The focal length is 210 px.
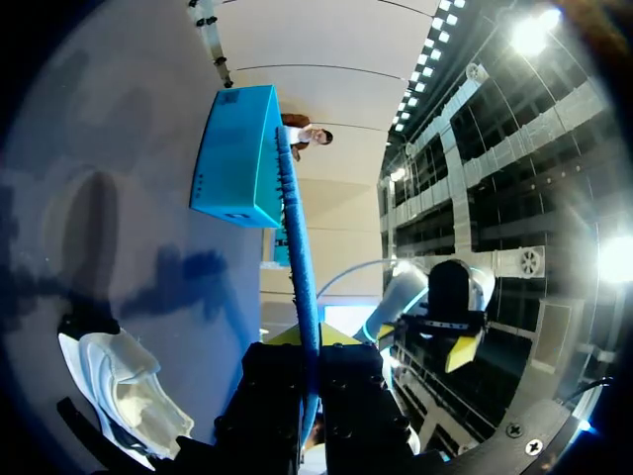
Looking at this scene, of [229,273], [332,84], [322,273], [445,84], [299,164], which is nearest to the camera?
[229,273]

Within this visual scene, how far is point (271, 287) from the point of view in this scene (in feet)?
7.64

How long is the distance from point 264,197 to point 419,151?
6.22 m

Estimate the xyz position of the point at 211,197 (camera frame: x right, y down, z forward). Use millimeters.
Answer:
(-198, -86, 360)

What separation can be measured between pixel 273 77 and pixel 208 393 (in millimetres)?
2310

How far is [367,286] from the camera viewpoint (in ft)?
7.80

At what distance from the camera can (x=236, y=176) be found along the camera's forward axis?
360 mm

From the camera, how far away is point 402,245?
6.20m

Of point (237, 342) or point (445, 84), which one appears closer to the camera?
point (237, 342)

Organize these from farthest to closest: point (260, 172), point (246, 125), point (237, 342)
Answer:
point (260, 172) → point (237, 342) → point (246, 125)

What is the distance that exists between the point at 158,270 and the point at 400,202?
692.9 centimetres

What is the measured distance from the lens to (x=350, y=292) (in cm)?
235.6

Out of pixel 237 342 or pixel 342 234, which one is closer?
pixel 237 342

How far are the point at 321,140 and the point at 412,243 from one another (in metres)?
4.89

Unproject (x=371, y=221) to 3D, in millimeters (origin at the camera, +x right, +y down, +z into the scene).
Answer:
(726, -272, 2611)

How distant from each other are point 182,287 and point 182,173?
217 mm

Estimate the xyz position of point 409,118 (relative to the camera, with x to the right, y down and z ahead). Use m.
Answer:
(2.869, -3.740, 5.028)

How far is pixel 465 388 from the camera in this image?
299.5 centimetres

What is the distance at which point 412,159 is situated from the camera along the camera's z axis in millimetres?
5636

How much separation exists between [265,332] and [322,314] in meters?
0.63

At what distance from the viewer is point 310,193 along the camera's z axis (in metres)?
2.67

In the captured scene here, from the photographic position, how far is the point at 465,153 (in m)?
3.62

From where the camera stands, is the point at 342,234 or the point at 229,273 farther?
the point at 342,234
